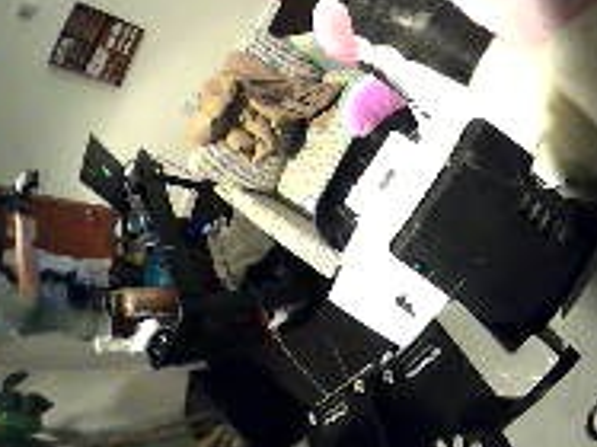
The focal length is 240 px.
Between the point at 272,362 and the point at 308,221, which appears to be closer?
the point at 308,221

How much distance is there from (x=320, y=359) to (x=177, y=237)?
0.99 m

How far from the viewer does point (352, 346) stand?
3.773 ft

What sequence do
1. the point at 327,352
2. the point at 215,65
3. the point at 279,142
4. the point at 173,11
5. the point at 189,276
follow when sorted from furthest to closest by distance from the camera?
the point at 215,65, the point at 173,11, the point at 327,352, the point at 279,142, the point at 189,276

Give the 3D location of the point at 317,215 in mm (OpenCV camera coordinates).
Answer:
(24, -10, 308)

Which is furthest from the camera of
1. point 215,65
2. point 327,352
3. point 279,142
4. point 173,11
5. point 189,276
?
point 215,65

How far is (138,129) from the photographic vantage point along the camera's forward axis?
5.893ft

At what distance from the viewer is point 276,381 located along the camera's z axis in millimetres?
1433

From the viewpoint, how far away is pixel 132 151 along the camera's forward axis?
72.82 inches

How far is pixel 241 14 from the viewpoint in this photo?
70.91 inches

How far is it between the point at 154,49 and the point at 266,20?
121.6cm

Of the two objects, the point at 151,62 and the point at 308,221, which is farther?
the point at 151,62

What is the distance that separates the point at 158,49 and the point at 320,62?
1.67 metres

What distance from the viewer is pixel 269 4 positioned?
190.0 cm

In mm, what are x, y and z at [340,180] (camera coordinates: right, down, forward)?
(55, -56, 312)

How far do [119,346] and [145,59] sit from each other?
6.897 ft

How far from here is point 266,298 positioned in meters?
0.91

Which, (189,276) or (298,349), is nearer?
(189,276)

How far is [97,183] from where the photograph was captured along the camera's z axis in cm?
67.9

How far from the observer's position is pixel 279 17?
188.4 cm

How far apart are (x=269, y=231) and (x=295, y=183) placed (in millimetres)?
271

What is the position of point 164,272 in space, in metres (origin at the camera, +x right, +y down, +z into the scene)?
(-0.433, 0.170, 0.726)

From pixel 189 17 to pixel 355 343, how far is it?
9.039ft
